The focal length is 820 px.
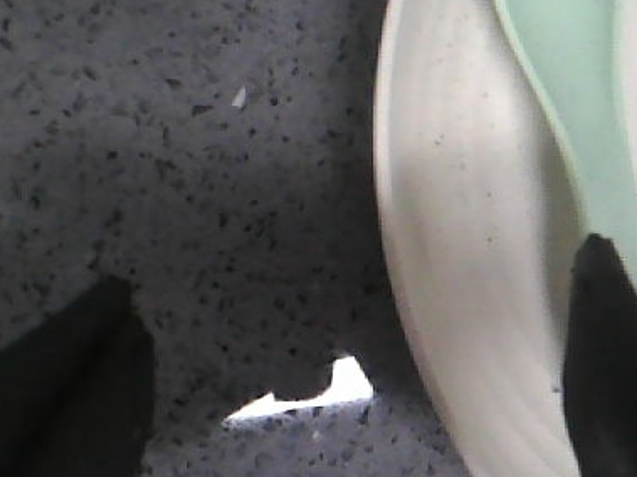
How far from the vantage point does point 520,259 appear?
19.2 centimetres

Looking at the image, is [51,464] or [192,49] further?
[192,49]

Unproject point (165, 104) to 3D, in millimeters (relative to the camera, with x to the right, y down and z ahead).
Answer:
(-32, -28, 175)

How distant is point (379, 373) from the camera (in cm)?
18.8

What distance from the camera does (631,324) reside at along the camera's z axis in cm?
10.0

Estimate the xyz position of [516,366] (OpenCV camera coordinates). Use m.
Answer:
(0.045, 0.029, 0.186)

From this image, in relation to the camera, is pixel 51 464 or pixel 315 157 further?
pixel 315 157

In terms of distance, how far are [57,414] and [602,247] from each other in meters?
0.075

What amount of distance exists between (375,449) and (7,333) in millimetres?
81

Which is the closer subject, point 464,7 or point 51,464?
point 51,464

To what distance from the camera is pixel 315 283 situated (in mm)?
184

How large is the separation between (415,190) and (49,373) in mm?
99

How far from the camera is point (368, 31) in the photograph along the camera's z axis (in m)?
0.184

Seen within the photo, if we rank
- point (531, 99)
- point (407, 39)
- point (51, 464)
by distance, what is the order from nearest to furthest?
point (51, 464) → point (407, 39) → point (531, 99)

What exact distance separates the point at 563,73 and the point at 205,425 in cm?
10.8

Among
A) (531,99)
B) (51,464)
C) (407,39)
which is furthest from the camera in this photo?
(531,99)

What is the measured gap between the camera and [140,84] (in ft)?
0.570

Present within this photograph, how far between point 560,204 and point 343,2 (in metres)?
0.070

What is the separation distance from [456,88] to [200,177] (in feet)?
0.194

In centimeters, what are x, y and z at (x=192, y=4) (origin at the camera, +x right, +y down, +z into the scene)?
(-2.7, -5.0, 17.5)

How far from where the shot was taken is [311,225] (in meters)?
0.183

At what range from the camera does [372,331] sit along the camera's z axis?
0.187m

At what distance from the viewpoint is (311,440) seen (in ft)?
0.607
